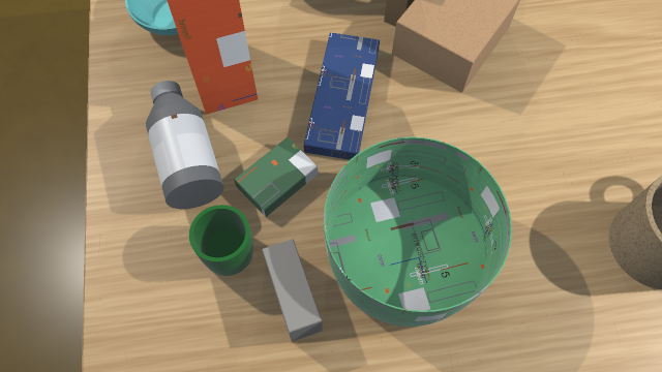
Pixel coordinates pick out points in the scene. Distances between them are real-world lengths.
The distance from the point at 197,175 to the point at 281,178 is 3.3 in.
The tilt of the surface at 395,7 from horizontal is 90°.
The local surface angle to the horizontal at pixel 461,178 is 86°.
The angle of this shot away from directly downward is 25°.
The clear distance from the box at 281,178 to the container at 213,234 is 0.9 in.
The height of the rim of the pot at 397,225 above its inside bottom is 2.8 in.
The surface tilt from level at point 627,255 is 90°.
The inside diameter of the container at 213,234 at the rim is 1.8 in.
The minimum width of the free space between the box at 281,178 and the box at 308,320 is 1.7 in.
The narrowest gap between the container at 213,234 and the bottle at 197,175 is 1.1 in.
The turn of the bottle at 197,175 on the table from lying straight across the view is 70°.
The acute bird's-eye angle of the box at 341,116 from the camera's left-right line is 79°.
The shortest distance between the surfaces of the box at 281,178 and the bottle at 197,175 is 0.5 in.
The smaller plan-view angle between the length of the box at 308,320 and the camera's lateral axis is 70°.
